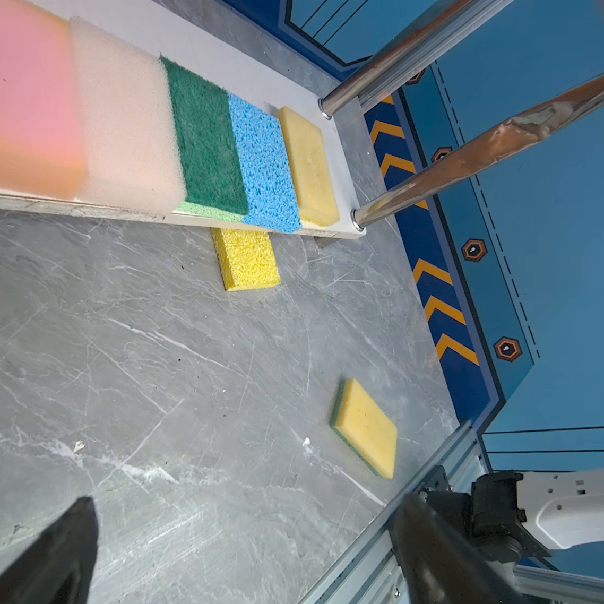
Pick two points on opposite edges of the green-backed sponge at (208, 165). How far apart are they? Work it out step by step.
Real span ≈ 11.9 cm
Edge pixels: (199, 76), (214, 217)
Span in the image = √((214 - 199)² + (217 - 76)²) = 142 px
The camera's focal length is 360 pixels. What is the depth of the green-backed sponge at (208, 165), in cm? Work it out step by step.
Depth = focal length · real span / span in the image = 360 · 11.9 / 142 = 30.2 cm
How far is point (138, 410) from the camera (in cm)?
28.6
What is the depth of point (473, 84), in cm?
71.9
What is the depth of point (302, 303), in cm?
47.0
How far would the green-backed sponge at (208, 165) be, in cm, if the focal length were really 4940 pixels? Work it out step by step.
Depth = focal length · real span / span in the image = 4940 · 11.9 / 142 = 414.0 cm
